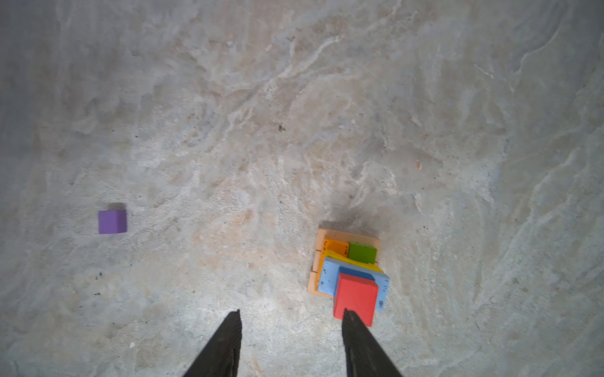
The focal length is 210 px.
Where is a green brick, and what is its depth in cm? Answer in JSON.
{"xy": [361, 253], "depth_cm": 23.7}
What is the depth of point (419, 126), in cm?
26.0
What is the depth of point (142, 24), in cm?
30.2
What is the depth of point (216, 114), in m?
0.29
